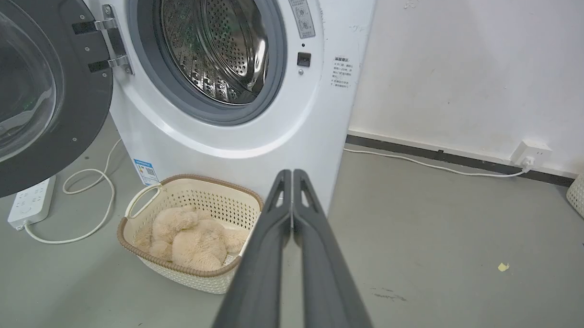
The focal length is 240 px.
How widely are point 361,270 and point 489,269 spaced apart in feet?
1.163

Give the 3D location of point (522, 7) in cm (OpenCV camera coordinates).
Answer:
(66.6, -45.1, 64.9)

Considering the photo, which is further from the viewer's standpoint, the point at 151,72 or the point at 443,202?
the point at 443,202

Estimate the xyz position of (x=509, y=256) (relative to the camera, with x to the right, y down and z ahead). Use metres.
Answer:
(0.620, 0.265, 0.661)

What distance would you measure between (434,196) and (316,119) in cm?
64.1

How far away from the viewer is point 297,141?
0.484m

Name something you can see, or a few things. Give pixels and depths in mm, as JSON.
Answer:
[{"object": "wall", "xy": [460, 64], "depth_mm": 780}, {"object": "power strip", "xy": [31, 201], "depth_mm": 703}]

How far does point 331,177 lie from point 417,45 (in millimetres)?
603

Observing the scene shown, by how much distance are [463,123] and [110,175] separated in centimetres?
133.1

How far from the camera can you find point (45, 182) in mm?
763

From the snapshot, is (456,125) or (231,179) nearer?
(231,179)

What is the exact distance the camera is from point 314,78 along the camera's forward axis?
16.36 inches

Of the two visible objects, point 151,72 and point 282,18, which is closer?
point 282,18

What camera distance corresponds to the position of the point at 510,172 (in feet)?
3.042

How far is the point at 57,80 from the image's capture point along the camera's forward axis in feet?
1.376

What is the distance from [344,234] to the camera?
0.706m

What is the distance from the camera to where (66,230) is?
0.661 m

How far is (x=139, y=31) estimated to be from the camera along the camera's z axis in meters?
0.463
